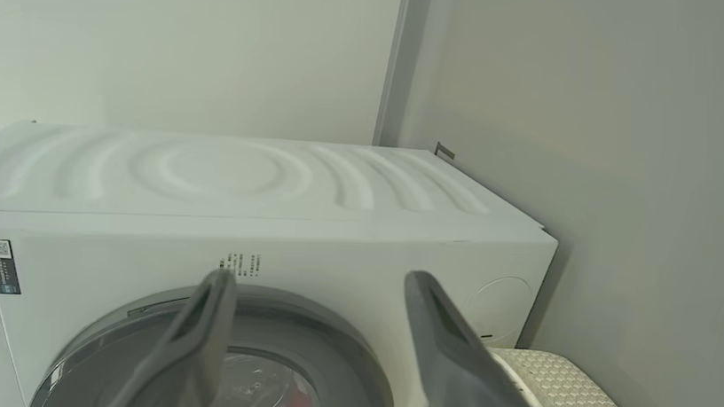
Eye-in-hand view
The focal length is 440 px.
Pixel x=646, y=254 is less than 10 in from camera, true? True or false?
false
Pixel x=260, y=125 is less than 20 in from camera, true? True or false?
false
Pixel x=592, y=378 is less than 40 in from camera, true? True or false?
true
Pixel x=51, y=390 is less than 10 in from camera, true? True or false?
false
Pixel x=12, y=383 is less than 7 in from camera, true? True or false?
false
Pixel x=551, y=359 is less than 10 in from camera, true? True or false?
false
